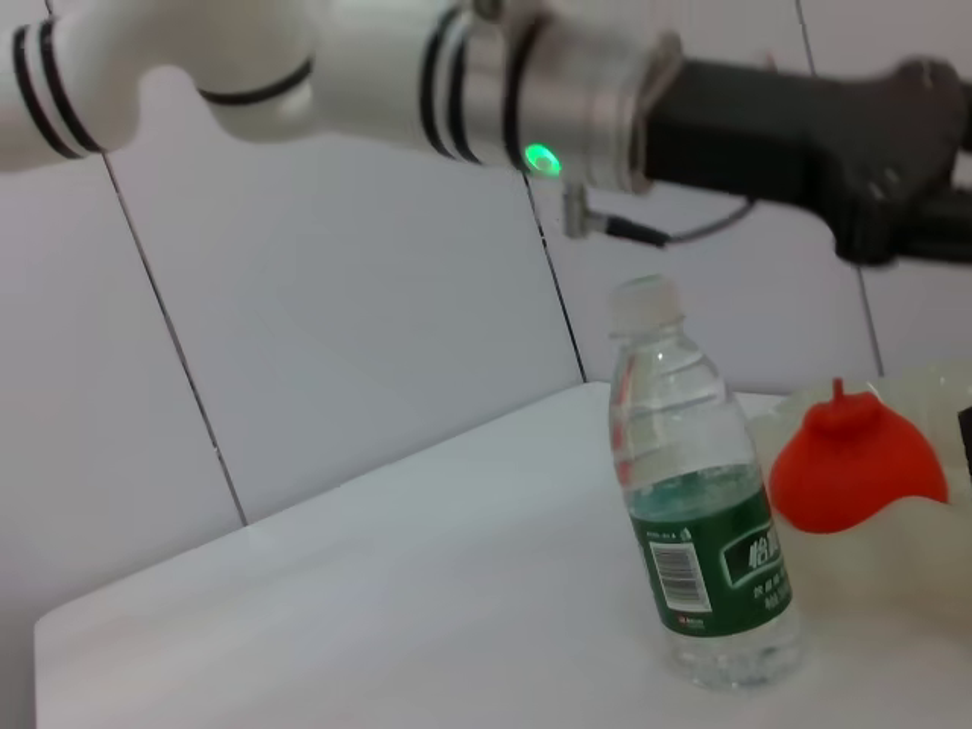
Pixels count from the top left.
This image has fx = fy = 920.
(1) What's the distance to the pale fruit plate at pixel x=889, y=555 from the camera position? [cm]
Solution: 40.3 cm
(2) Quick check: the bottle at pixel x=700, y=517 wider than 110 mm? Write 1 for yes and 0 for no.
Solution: 0
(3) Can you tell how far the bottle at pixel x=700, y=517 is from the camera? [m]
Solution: 0.378 m
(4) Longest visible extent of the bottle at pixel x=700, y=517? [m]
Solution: 0.180 m
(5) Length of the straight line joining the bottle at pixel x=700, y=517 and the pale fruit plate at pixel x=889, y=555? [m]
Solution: 0.092 m
